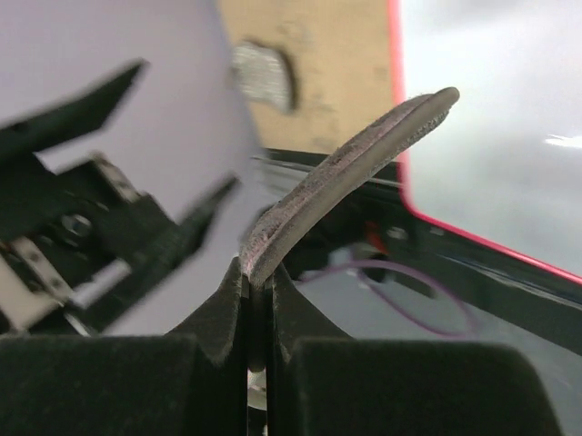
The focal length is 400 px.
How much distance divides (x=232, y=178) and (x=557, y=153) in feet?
0.726

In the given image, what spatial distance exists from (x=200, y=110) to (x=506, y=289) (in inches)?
21.38

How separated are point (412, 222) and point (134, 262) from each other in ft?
1.007

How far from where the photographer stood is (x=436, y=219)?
40.7cm

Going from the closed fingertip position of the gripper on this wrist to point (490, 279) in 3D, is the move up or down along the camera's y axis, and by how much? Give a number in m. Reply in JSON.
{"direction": "down", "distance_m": 0.028}

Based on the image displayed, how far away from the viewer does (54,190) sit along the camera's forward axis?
246 millimetres

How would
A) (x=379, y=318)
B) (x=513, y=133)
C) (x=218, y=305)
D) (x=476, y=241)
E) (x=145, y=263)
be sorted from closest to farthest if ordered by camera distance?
(x=218, y=305)
(x=145, y=263)
(x=513, y=133)
(x=476, y=241)
(x=379, y=318)

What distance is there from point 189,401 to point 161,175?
69.4 centimetres

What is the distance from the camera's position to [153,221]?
0.277 meters

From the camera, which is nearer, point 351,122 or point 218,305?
point 218,305

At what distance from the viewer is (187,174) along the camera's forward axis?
0.705m

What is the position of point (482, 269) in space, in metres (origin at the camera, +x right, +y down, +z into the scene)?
(0.178, 0.048, 0.381)

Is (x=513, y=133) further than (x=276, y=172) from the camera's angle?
No

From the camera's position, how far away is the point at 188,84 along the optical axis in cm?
67.0

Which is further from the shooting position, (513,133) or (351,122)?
(351,122)

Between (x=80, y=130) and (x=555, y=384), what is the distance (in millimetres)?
440

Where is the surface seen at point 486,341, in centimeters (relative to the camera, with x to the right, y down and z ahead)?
(19.9, 12.6, 41.4)

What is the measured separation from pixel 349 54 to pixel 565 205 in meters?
0.248

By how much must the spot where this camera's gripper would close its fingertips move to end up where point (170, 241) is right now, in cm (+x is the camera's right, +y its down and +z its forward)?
(-6.1, -1.4, 8.8)

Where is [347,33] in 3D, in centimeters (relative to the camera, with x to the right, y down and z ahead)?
(5.7, -19.0, 41.1)

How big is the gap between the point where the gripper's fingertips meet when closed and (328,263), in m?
0.351

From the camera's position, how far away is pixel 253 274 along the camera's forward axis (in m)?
0.115

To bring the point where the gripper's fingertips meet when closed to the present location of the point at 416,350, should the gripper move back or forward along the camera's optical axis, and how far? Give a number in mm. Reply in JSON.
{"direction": "back", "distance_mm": 114}

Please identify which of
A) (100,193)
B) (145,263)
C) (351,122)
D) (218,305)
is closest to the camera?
(218,305)

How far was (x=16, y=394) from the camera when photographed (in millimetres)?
28

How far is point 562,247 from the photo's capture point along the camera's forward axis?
30.5cm

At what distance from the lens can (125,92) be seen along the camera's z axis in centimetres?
24.5
